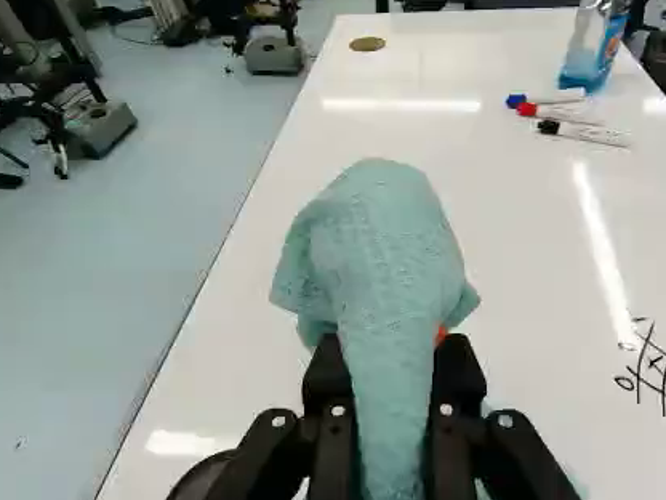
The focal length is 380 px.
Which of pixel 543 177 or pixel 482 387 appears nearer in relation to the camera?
pixel 482 387

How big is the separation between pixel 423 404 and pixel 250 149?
2045 millimetres

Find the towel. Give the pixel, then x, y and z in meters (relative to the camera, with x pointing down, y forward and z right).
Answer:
[378, 245], at (-0.001, 0.148, 0.018)

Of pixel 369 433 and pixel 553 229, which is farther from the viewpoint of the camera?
pixel 553 229

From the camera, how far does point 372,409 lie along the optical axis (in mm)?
128

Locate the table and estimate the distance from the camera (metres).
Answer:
(533, 262), 0.359 metres

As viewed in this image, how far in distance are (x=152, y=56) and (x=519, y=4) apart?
266.4 centimetres

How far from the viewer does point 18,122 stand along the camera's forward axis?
8.622 feet

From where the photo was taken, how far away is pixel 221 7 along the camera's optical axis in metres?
3.087

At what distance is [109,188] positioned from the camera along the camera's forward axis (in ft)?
6.504

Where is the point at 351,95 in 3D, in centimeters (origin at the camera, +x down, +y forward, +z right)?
(-25.5, 64.3, 3.3)

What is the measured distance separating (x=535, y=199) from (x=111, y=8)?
178.39 inches

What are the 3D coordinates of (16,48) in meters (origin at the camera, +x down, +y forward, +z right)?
(-1.104, 2.363, -1.723)

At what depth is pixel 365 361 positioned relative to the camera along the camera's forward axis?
0.136 m

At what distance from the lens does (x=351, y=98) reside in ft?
2.084

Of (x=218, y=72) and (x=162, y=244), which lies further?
(x=218, y=72)

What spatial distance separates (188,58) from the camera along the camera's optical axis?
3037 mm

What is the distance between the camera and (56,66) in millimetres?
2043

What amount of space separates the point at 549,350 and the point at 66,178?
93.06 inches
